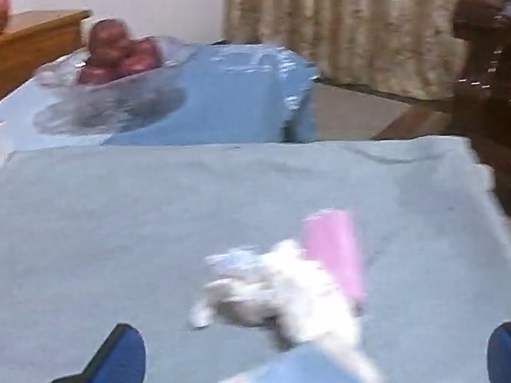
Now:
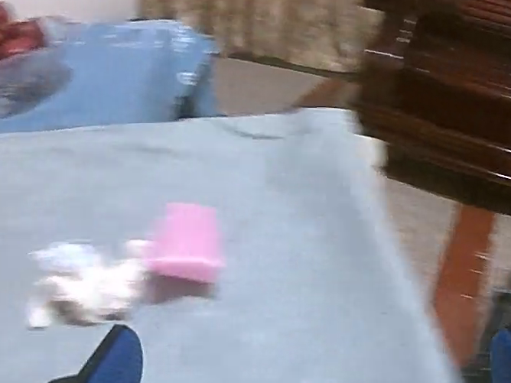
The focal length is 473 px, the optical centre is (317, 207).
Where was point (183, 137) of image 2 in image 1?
[314, 158]
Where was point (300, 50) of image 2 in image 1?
[385, 78]
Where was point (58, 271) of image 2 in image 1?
[232, 274]
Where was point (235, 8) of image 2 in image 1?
[321, 35]
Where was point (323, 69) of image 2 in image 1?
[408, 96]
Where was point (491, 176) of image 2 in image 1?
out of view
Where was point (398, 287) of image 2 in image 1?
out of view
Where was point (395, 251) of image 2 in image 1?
out of view
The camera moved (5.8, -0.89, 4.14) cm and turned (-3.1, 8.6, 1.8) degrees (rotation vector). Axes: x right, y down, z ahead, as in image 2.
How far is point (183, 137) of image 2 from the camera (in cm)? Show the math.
Match in image 1: (314, 158)
Lens distortion: too large to triangulate
Estimated depth: about 47.5 cm
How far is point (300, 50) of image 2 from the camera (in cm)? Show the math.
Match in image 1: (385, 78)
Lens distortion: too large to triangulate
Estimated depth: about 225.8 cm
